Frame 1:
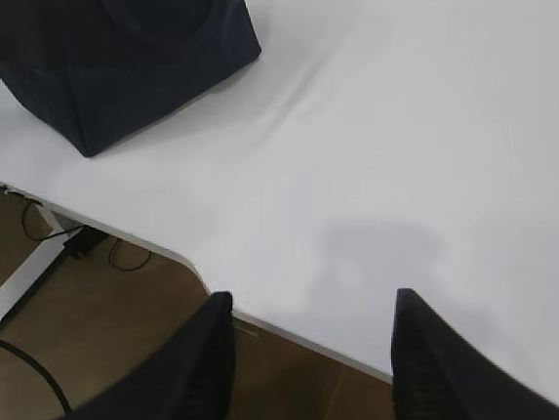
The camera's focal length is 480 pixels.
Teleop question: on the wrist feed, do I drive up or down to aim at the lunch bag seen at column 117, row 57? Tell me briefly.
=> Needs to go up.
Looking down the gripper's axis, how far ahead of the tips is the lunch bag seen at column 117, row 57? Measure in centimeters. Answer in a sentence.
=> It's 31.4 cm.
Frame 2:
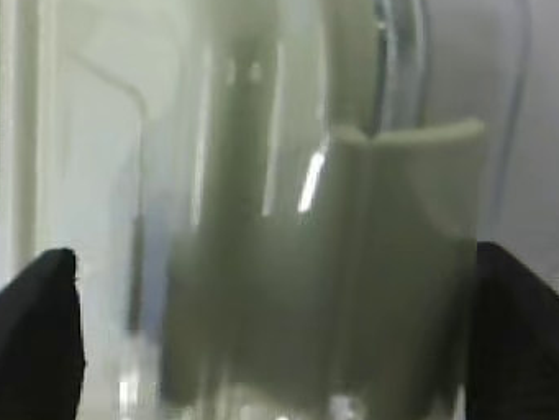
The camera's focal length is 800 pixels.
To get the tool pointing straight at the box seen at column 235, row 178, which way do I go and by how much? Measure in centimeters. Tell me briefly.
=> 0.4 cm left and 2.4 cm up in the gripper frame.
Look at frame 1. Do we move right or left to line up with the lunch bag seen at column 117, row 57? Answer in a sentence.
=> For the lunch bag seen at column 117, row 57, it's left.
